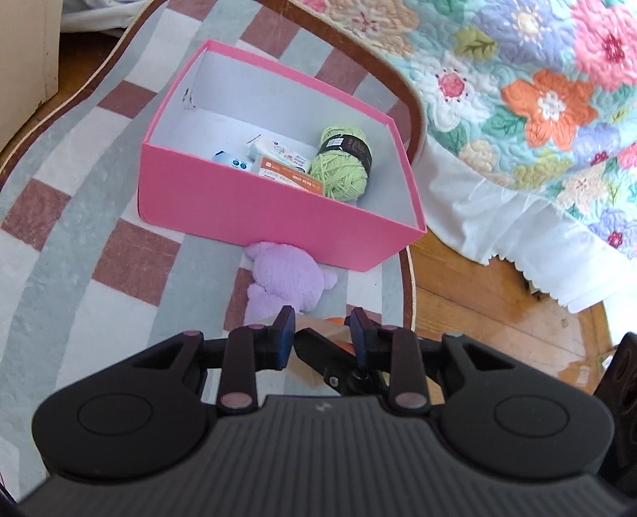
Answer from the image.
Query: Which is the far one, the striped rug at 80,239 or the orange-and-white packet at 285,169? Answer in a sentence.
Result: Between the orange-and-white packet at 285,169 and the striped rug at 80,239, the one that lies farther from the camera is the orange-and-white packet.
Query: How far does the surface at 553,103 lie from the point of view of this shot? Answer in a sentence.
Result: The surface at 553,103 has a depth from the camera of 12.9 in.
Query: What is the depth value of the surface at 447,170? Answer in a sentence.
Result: The surface at 447,170 is at a depth of 17.9 in.
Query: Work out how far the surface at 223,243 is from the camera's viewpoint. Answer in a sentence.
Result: In this image, the depth of the surface at 223,243 is roughly 11.9 in.
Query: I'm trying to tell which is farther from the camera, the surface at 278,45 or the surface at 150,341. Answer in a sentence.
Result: Between the surface at 278,45 and the surface at 150,341, the object deeper in the scene is the surface at 278,45.
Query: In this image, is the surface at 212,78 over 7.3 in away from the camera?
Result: Yep
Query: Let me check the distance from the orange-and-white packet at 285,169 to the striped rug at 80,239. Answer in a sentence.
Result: The actual distance between the orange-and-white packet at 285,169 and the striped rug at 80,239 is close to 9.3 in.
